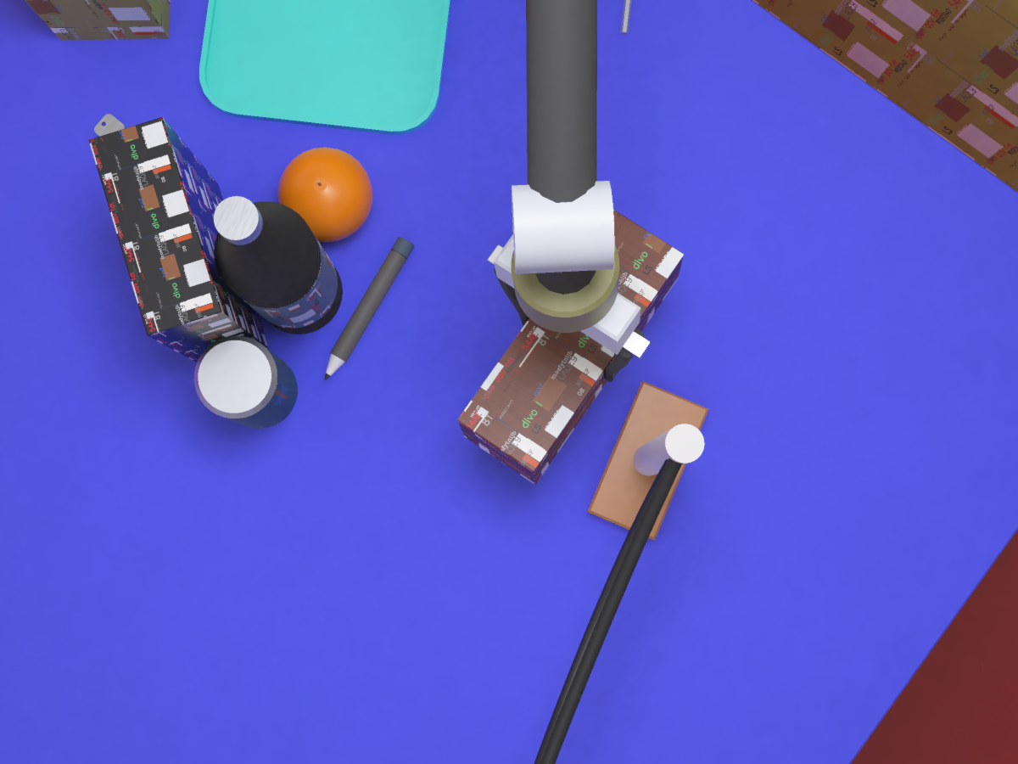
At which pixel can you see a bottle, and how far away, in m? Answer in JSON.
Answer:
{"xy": [276, 265], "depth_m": 1.037}

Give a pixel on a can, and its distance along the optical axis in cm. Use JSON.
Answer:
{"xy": [245, 382], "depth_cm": 112.8}

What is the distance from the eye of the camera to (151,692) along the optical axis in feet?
4.013

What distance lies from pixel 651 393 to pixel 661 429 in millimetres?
32

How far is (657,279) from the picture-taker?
1.116 m

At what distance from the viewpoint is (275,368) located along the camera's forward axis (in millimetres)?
1132

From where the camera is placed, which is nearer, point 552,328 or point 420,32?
point 552,328

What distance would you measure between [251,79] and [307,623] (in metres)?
0.483

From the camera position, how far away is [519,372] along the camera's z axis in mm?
1105

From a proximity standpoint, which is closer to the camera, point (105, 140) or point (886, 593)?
point (105, 140)

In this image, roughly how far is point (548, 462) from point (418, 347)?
186 mm

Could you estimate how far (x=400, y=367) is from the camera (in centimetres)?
125.2

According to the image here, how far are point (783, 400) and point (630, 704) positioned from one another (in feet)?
0.966

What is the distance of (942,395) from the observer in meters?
1.252

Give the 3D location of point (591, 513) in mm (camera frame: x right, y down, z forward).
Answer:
(71, 113, 1227)

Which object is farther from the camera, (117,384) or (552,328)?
(117,384)

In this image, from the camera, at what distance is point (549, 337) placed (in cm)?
111.0

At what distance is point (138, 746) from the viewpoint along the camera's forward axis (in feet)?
3.998

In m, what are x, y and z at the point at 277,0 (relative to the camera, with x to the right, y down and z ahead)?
(-0.207, -0.342, 1.282)
